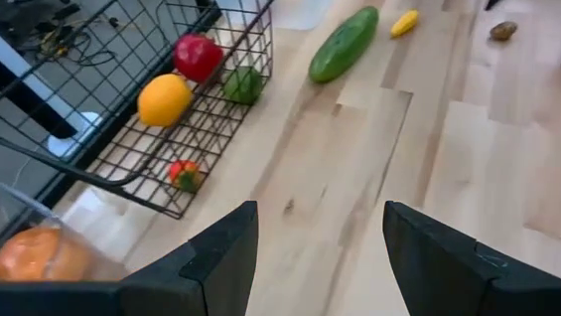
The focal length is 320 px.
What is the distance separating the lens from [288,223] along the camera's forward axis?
33.5 centimetres

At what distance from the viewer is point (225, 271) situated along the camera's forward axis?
7.1 centimetres

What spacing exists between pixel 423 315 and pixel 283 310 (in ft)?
0.767

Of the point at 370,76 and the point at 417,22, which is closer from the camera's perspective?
the point at 370,76

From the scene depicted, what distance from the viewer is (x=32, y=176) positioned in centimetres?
41.6

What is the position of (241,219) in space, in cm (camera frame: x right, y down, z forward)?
(-1.1, 1.7, 9.1)

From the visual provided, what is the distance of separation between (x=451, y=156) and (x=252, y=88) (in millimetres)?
252

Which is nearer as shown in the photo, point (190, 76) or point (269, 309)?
point (269, 309)

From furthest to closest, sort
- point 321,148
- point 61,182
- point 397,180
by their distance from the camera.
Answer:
point 61,182
point 321,148
point 397,180

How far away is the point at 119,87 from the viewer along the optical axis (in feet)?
1.537

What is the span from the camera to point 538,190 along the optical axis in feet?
0.993

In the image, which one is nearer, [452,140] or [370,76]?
[452,140]

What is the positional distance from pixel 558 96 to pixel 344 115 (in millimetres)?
248

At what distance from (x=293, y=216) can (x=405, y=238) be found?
25.6 centimetres

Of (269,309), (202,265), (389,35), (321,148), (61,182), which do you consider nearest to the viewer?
(202,265)

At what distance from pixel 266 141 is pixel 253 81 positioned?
0.082m

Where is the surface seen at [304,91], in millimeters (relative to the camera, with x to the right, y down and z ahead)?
(33, -90, 439)

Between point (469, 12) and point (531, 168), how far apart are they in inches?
10.95

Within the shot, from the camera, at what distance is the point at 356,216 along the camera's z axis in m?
0.325

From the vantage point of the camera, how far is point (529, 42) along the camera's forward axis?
1.359ft

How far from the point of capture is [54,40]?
250.3 centimetres

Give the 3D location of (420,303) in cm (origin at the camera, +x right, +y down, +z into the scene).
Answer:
(3.6, 3.7, 8.0)

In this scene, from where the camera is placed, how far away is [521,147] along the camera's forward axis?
13.06 inches
